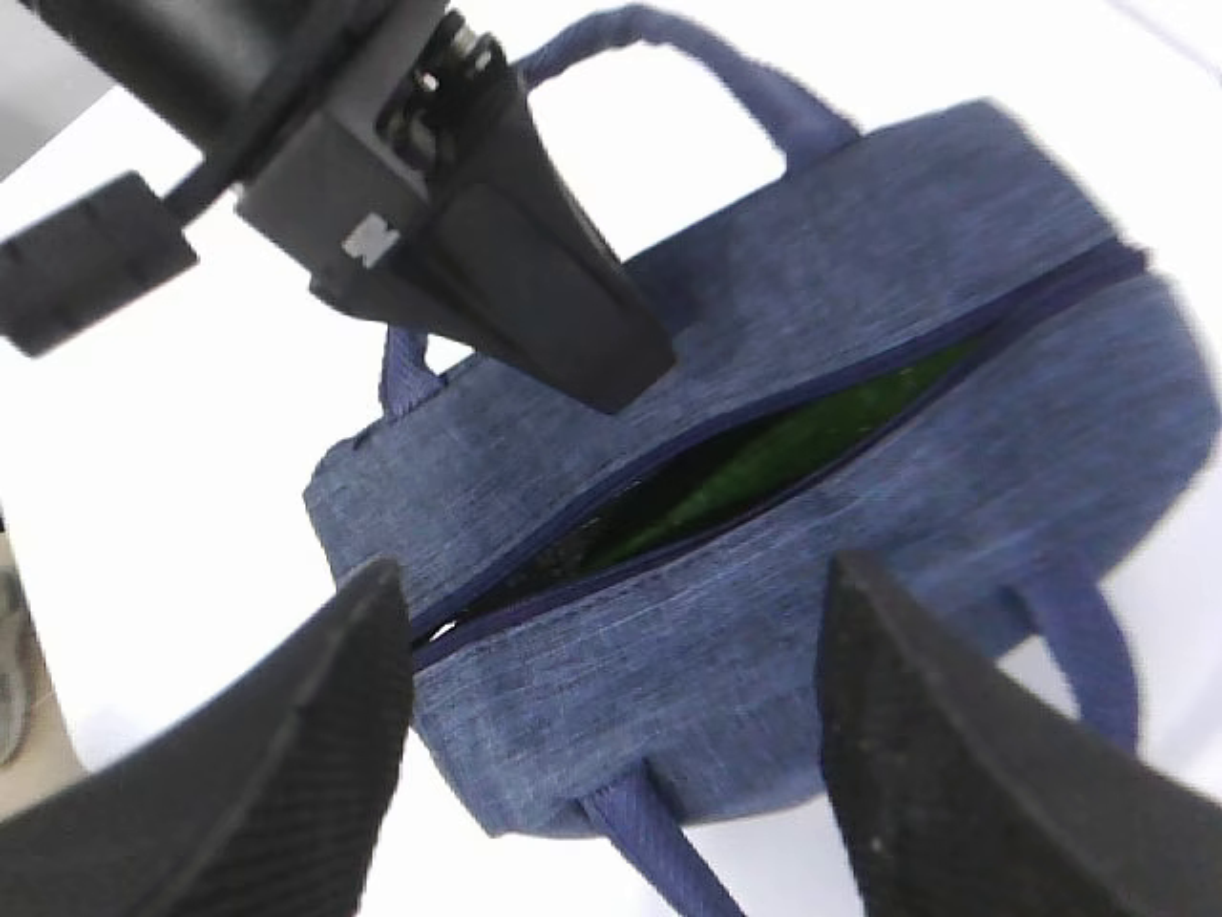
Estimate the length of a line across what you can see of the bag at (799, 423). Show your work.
Actual size ≈ 17.0 cm
Edge pixels: (624, 851), (925, 117)
Size in pixels = √((925 − 624)² + (851 − 117)²) = 793 px
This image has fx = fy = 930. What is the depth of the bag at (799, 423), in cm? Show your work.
Depth = focal length × actual size / size in pixels = 930 × 17.0 / 793 = 19.9 cm
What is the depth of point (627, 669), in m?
0.194
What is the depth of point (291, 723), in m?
0.080
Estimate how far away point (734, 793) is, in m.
0.191
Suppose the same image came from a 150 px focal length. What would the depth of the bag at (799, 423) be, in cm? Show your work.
Depth = focal length × actual size / size in pixels = 150 × 17.0 / 793 = 3.2 cm
